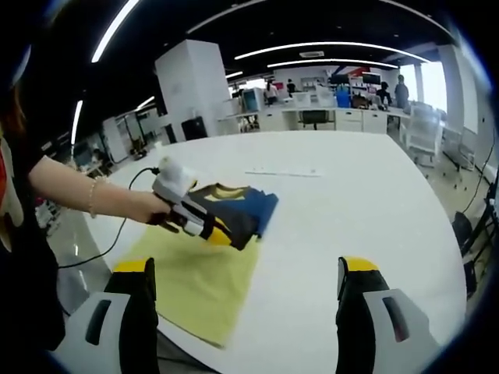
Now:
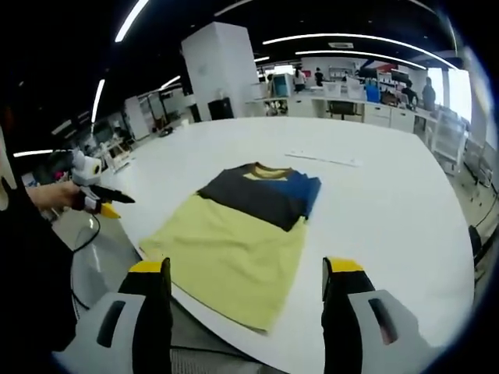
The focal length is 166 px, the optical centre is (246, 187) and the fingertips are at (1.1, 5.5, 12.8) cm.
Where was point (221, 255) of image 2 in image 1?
[182, 274]
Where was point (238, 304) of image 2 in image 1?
[197, 319]
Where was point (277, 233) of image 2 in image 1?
[231, 252]
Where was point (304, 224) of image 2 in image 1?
[256, 242]
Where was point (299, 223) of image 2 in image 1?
[251, 241]
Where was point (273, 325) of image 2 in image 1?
[228, 339]
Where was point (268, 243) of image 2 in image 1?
[223, 262]
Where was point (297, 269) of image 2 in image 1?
[249, 287]
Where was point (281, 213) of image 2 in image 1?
[235, 233]
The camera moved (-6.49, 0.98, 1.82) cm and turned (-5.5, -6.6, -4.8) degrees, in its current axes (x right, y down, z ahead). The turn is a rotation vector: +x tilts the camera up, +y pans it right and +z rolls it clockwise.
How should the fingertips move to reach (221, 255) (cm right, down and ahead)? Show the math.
Match in image 1: (182, 274)
Lens distortion: too large to triangulate
Depth by eye: about 30.8 cm
Right of the camera: about -5.0 cm
Down from the camera: about 13.5 cm
From the fingertips = (right, down, depth) - fingertips = (-5.0, 13.5, 30.8) - (1.1, 5.5, 12.8) = (-6.1, 8.0, 18.0) cm
Is that point where the fingertips would close? no
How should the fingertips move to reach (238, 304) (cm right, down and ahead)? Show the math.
Match in image 1: (197, 319)
Lens distortion: too large to triangulate
Depth by eye: about 21.8 cm
Right of the camera: about -1.2 cm
Down from the camera: about 18.8 cm
From the fingertips = (right, down, depth) - fingertips = (-1.2, 18.8, 21.8) - (1.1, 5.5, 12.8) = (-2.3, 13.3, 9.0) cm
Is that point where the fingertips would close? no
